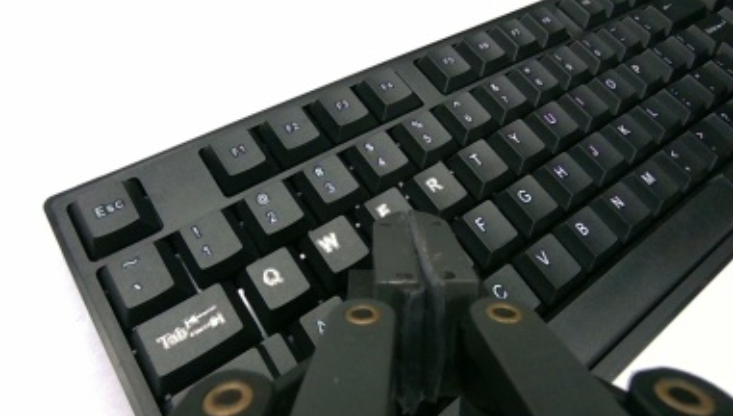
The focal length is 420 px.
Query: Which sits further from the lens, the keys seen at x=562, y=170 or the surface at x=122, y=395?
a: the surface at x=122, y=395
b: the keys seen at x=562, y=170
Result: b
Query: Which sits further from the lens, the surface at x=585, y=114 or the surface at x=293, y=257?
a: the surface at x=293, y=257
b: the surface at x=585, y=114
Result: b
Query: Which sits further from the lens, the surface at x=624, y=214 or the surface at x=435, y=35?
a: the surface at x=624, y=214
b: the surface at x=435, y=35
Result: b
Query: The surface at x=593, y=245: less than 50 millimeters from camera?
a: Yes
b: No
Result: b
